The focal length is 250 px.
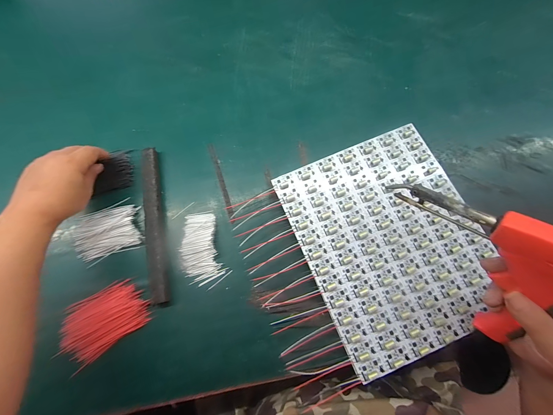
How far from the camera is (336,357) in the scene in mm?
331

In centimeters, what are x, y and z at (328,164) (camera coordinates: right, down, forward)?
(8.0, -6.5, 38.2)

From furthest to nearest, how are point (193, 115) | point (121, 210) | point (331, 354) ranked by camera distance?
point (193, 115), point (121, 210), point (331, 354)

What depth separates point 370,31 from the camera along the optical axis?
0.484 meters

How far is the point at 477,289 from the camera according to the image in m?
0.329

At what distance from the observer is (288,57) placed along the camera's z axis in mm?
469

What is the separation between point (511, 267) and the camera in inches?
9.31

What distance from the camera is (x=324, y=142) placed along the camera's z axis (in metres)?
0.417

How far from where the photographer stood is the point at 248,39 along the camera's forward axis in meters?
0.483

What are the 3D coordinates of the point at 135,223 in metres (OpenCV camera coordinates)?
(-0.213, 0.024, 0.380)

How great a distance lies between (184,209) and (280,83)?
280 millimetres

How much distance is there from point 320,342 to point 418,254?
0.586ft

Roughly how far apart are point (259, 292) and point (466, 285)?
10.85 inches

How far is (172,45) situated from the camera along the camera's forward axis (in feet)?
1.600

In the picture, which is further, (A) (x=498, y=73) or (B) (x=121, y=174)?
(A) (x=498, y=73)

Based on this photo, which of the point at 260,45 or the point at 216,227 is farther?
the point at 260,45

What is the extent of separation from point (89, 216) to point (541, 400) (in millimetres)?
628

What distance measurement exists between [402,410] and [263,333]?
0.601 ft

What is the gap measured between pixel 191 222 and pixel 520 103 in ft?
1.857

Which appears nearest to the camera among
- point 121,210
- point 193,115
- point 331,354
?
point 331,354

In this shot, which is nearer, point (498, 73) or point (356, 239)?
point (356, 239)

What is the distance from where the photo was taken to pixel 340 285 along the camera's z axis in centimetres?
33.8

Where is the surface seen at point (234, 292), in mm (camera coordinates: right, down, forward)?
(-60, 121, 359)
